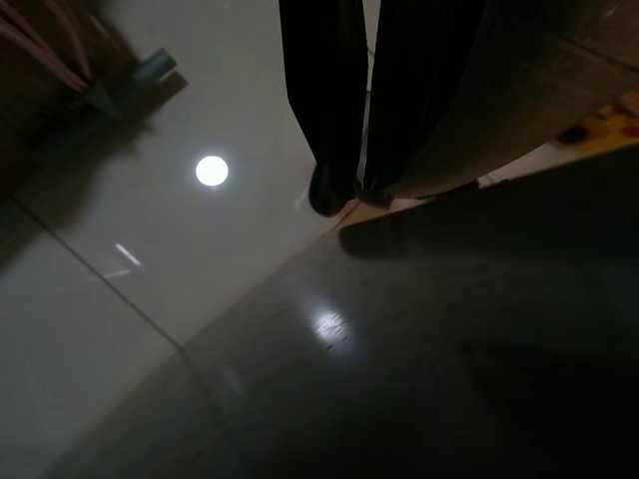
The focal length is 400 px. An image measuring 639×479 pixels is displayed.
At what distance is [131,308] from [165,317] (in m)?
0.060

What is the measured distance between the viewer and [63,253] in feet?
2.190

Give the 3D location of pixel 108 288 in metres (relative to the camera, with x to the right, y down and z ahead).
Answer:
(-0.367, 0.074, 0.683)

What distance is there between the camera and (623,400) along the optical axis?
0.080 m

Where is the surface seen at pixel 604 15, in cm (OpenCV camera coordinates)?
(9.2, -7.4, 12.6)

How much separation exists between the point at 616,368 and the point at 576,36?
0.109m

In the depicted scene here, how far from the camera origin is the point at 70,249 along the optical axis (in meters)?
0.669

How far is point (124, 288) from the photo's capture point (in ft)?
2.253

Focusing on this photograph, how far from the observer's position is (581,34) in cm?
12.9

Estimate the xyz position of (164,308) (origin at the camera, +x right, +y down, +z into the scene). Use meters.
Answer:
(-0.276, 0.111, 0.699)

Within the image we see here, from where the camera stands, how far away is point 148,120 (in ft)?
2.180

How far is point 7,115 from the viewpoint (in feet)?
1.600

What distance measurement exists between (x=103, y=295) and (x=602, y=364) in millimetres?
740

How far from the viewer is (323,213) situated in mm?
690

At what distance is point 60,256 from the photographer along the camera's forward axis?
2.187ft
